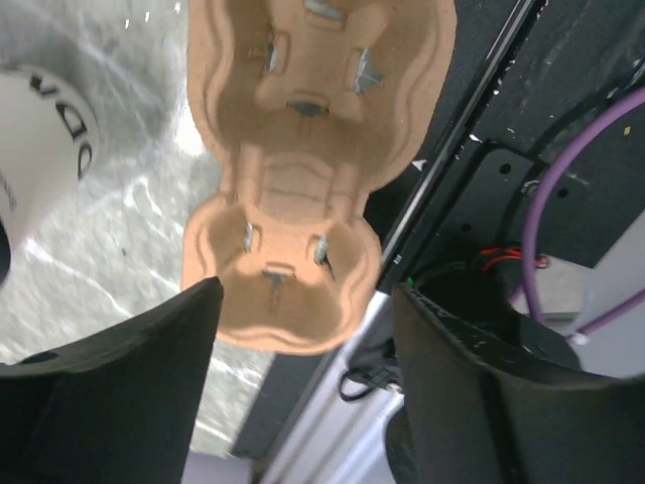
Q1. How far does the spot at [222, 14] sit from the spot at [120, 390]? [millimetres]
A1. 139 mm

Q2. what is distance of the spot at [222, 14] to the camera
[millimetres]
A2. 151 mm

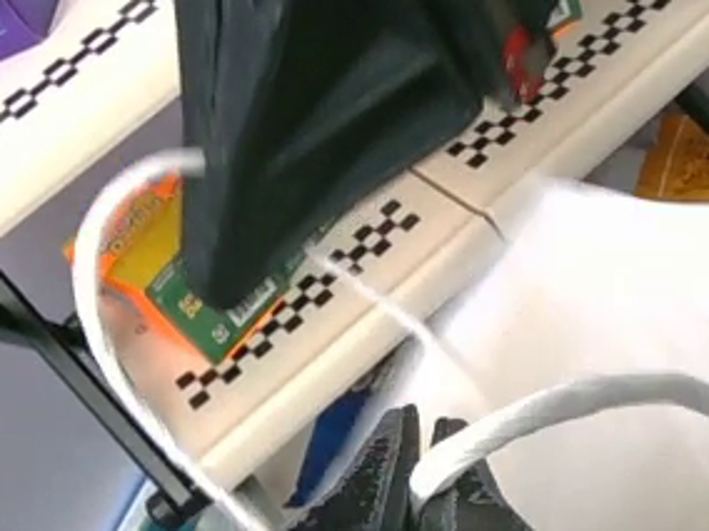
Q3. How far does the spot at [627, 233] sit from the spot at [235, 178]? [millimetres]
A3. 101 mm

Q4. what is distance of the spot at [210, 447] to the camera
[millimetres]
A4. 575 mm

